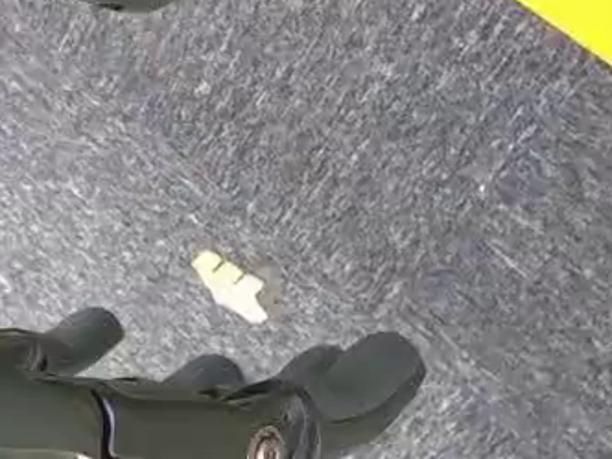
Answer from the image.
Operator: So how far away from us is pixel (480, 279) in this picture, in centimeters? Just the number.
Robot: 75.0
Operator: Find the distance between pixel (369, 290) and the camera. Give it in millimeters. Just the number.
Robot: 795
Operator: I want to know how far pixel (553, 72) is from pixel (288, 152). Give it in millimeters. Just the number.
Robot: 251
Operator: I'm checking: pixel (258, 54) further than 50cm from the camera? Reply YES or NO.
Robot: YES
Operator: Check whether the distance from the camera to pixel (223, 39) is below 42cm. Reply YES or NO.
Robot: NO
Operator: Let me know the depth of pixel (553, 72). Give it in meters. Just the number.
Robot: 0.669
